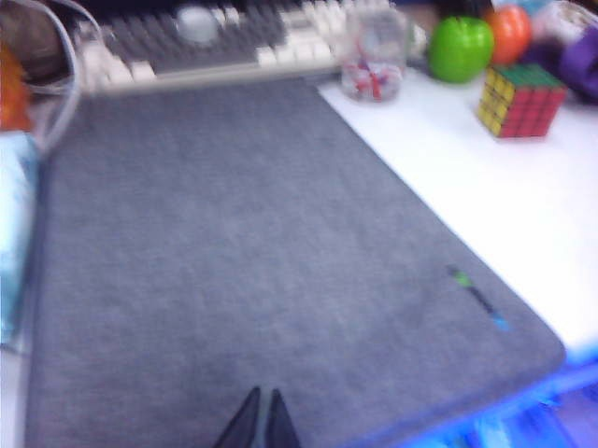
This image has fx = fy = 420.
Would you say the cube at pixel (521, 95) is left or right of the gripper? Return JSON.
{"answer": "right"}
